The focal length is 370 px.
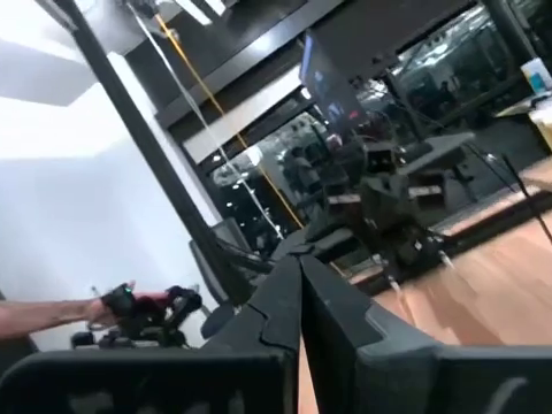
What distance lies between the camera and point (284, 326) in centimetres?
6.6

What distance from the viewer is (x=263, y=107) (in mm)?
3753

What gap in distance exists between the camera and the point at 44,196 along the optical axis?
2.901 m

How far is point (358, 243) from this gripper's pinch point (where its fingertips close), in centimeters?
105.2

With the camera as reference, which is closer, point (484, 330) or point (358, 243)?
point (484, 330)

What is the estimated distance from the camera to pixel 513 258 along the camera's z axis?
596 mm

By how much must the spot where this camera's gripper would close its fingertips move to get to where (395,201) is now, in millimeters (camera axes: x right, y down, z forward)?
(173, -26, 463)

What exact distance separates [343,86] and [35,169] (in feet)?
8.944

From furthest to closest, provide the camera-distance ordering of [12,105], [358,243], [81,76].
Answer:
1. [81,76]
2. [12,105]
3. [358,243]

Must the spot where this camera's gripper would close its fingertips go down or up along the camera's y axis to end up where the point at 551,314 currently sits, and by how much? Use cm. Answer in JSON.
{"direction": "down", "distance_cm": 10.5}

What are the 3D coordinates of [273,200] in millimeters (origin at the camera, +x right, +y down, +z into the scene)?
(-31, -66, 3919)

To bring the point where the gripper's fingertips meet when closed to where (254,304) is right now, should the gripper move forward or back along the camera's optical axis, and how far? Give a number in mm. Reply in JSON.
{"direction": "back", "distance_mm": 35}

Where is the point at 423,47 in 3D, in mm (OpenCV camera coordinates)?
(1378, -1488, 3502)

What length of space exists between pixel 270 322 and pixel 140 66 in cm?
421.1

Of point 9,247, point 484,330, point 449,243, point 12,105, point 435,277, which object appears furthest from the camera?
point 12,105

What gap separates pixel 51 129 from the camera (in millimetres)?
3091

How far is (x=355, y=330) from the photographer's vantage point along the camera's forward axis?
64mm

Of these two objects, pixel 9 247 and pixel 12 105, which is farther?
pixel 12 105

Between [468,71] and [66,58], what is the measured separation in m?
3.499

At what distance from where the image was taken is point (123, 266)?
10.176ft

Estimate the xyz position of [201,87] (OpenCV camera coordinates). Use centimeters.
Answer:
(-73.9, -118.4, 369.9)

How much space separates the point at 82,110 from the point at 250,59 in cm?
161.8

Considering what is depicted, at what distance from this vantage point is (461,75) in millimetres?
3481

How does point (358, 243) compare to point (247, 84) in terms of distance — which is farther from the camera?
point (247, 84)

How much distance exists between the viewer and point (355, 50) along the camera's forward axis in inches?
136.83

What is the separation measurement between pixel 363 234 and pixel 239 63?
293.2 cm

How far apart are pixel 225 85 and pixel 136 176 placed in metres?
1.239
